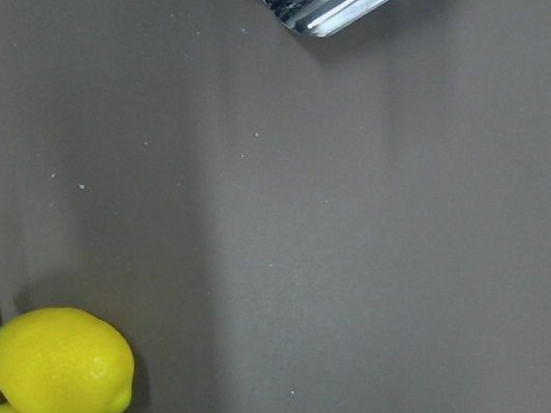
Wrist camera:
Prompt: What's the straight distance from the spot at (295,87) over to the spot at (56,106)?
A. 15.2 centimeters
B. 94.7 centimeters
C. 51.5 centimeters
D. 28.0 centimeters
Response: A

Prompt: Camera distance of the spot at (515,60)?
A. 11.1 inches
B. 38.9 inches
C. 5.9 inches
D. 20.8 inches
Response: A

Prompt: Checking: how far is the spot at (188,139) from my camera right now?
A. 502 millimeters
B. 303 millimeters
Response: B

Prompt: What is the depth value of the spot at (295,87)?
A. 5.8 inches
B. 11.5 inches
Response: B

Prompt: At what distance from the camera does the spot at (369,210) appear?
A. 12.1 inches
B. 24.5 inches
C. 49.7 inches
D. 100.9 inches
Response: A

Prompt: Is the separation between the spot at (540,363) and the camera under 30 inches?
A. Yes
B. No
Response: A

